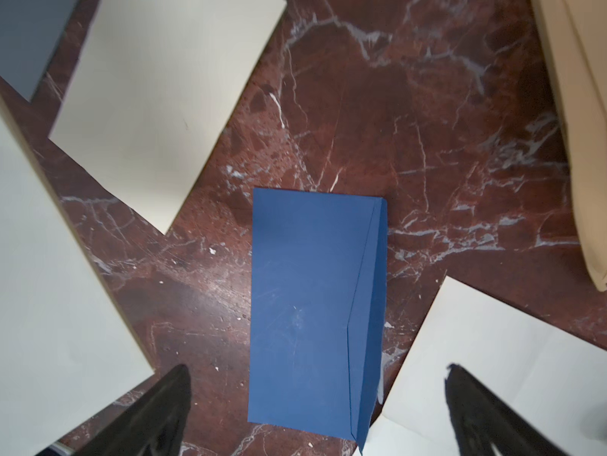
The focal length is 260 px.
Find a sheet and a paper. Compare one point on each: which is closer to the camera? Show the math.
Sheet: at (52, 357), depth ≈ 12.5 cm
Paper: at (318, 246), depth ≈ 22.5 cm
Depths: 12.5 < 22.5
Answer: sheet
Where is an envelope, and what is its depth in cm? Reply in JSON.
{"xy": [586, 396], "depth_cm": 20.8}
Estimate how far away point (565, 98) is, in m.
0.177
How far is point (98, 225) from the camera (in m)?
0.255
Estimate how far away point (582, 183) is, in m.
0.186
